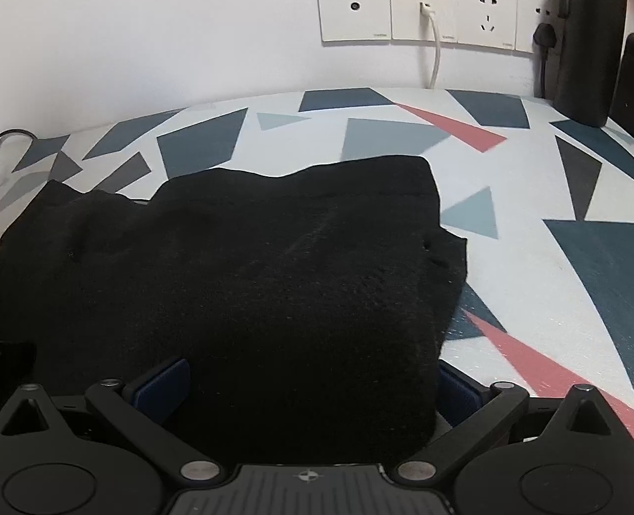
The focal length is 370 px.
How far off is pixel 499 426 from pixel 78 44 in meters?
0.57

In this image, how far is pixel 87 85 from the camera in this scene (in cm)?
40.2

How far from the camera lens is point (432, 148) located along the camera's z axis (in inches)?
11.89

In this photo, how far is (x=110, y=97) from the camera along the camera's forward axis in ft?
1.37

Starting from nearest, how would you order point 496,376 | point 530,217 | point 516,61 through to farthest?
point 496,376 → point 530,217 → point 516,61

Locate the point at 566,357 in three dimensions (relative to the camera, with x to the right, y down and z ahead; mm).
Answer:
(126, 48, 151)

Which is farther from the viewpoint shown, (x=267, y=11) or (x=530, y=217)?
(x=267, y=11)

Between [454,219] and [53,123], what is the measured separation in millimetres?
557

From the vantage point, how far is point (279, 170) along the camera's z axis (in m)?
0.29

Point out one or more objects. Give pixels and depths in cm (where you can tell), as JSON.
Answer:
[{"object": "table", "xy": [553, 294], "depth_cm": 18.0}, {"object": "black bottle", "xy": [593, 36]}]

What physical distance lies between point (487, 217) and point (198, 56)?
1.245ft

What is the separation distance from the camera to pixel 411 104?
37.9 centimetres

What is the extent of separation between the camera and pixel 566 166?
28.1 cm

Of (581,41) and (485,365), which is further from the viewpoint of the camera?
(581,41)

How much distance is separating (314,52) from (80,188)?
0.990ft

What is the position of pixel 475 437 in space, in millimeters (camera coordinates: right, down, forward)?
(32, 36, 64)

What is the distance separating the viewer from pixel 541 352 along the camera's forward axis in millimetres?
155

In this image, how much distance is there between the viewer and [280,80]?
1.374 feet
